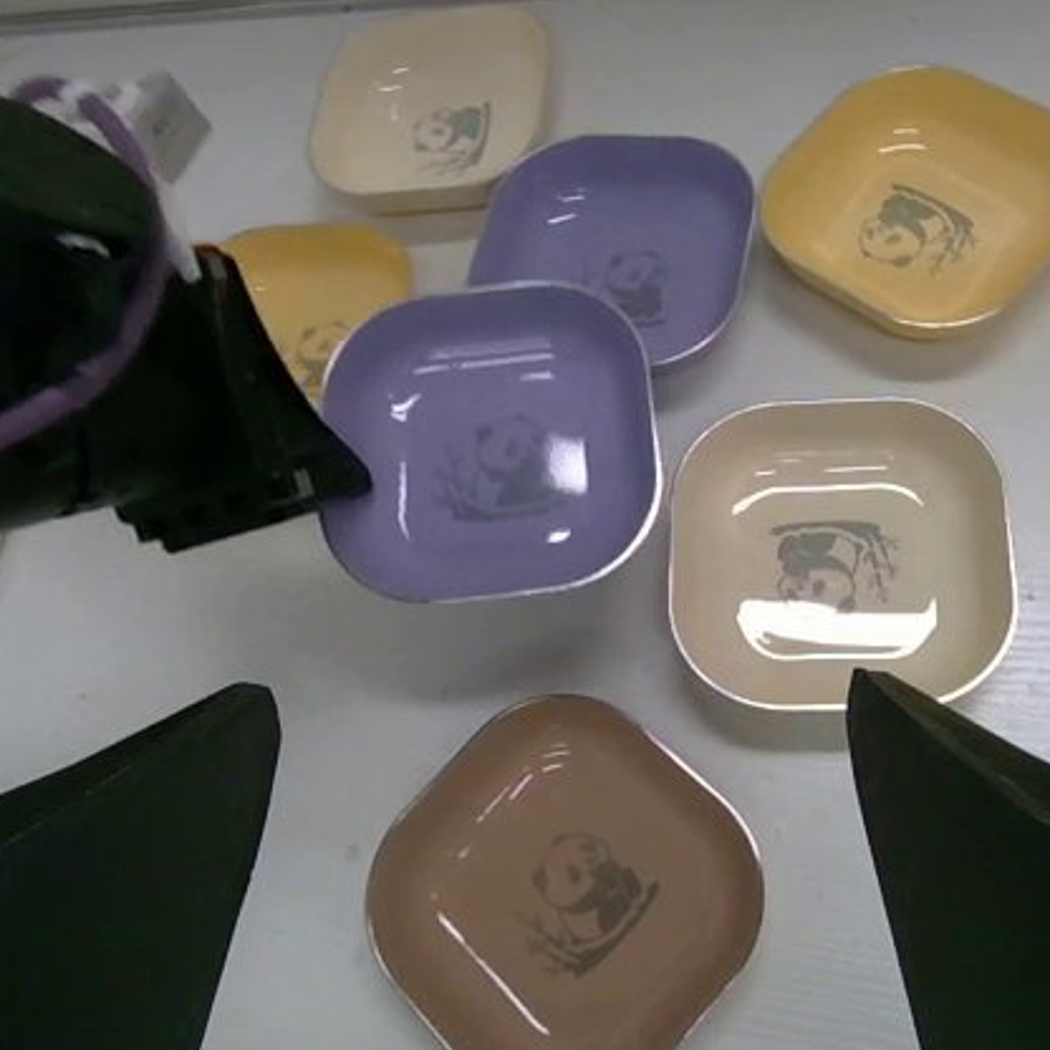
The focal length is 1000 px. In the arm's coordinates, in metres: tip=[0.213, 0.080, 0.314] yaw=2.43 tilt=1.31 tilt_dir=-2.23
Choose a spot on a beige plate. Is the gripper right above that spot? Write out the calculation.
Beige plate: at (566, 897)
Where the gripper would land: (724, 905)
Offset right in the image ≈ -0.067 m
Offset up in the image ≈ 0.006 m
Image right, in the arm's axes = (cos(yaw), sin(yaw)) = (cos(2.43), sin(2.43)) = (-0.757, 0.653)
Image up, in the arm's axes = (-sin(yaw), cos(yaw)) = (-0.653, -0.757)
Move = offset right * image right + offset up * image up = -0.067 * (-0.757, 0.653) + 0.006 * (-0.653, -0.757) = (0.047, -0.048) m
Target = tip + move = (0.213, 0.080) + (0.047, -0.048) = (0.260, 0.032) m
Distance to move = sqrt(0.047^2 + (-0.048)^2) = 0.067 m
Lined up (within 0.02 m)? 0.067 >= 0.02, so no
